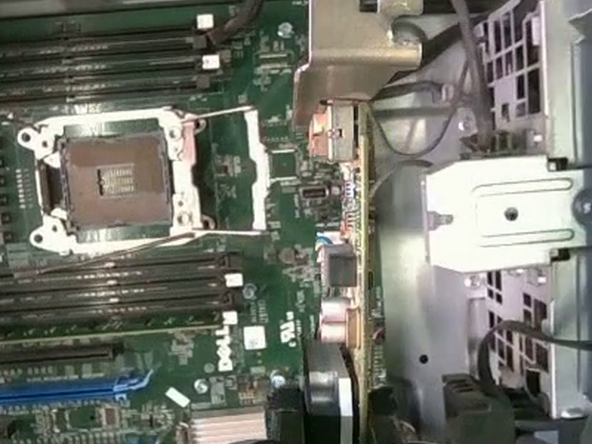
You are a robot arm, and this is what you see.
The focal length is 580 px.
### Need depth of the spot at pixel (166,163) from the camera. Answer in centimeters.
32.2 centimeters

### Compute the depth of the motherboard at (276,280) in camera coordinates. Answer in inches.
13.1 inches

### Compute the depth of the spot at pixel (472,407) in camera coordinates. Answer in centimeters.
26.6 centimeters

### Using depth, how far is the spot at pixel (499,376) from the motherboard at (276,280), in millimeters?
139 millimeters

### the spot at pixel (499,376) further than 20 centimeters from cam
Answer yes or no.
Yes

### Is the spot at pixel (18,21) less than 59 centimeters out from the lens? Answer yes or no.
Yes

